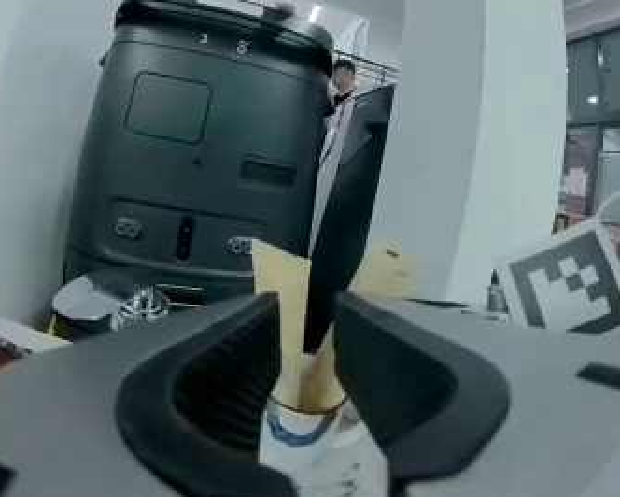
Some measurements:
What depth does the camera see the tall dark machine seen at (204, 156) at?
500 mm
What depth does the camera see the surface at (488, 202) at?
315 mm
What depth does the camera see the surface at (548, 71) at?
287 mm
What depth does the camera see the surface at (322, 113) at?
601 mm
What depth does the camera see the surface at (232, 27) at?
417 mm
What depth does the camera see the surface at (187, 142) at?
484 mm
